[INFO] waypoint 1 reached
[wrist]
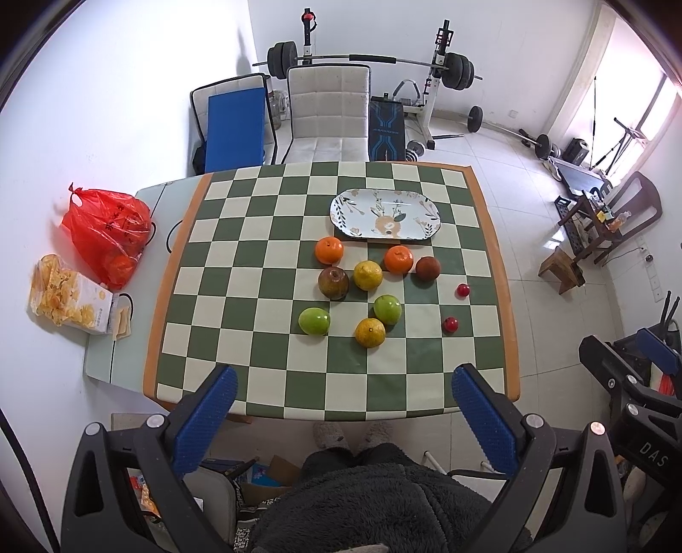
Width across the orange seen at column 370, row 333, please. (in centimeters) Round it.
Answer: Roughly 6 cm
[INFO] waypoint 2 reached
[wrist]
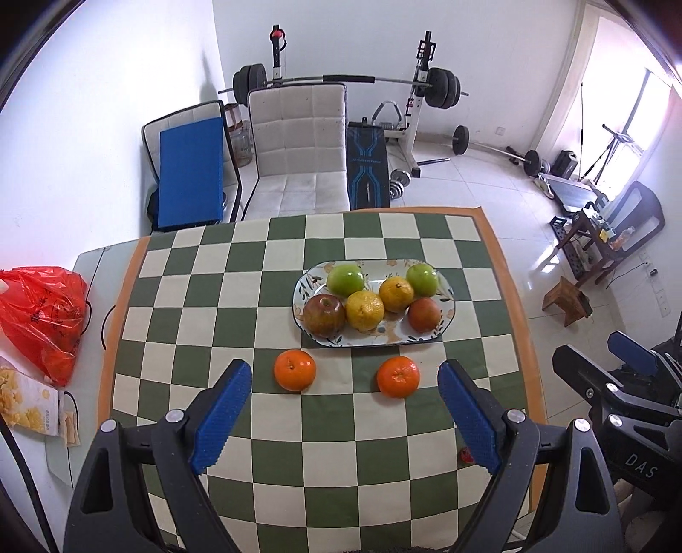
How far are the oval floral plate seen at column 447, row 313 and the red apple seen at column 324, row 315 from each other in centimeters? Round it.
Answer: Roughly 21 cm
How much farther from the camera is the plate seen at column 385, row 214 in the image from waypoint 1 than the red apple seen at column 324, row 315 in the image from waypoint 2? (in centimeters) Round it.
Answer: 26 cm
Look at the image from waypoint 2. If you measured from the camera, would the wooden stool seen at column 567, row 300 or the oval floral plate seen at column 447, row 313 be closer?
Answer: The oval floral plate
